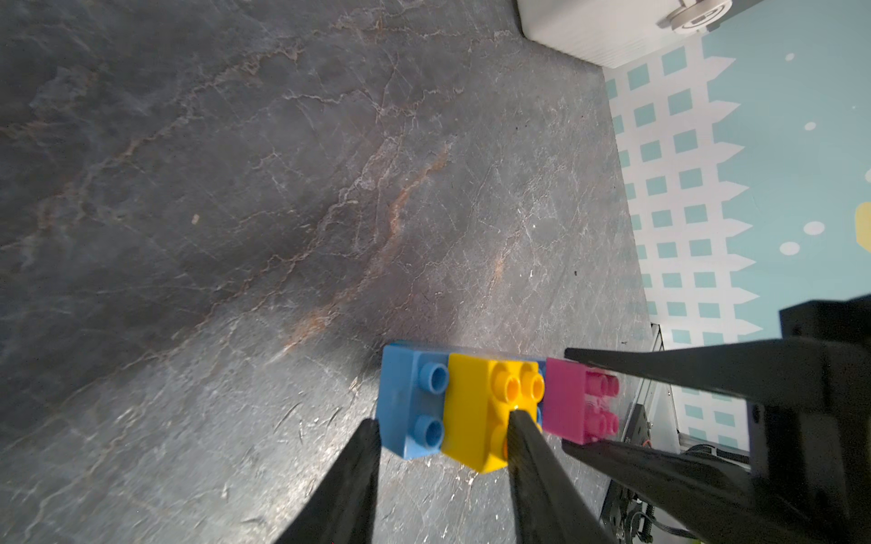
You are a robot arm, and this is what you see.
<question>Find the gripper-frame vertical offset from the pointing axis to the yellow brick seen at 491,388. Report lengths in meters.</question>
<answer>Up: 0.010 meters</answer>
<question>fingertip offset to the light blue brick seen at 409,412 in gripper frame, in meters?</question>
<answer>Left: 0.010 meters, up: 0.004 meters and forward: 0.005 meters</answer>
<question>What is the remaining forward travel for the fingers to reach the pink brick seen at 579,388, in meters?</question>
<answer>Approx. 0.036 meters</answer>
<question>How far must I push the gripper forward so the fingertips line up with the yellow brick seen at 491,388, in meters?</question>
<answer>Approx. 0.009 meters</answer>
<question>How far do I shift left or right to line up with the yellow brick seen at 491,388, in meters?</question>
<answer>Right: 0.017 meters</answer>
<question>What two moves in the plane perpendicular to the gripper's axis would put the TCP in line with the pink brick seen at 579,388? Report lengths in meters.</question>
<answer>Right: 0.063 meters and down: 0.021 meters</answer>
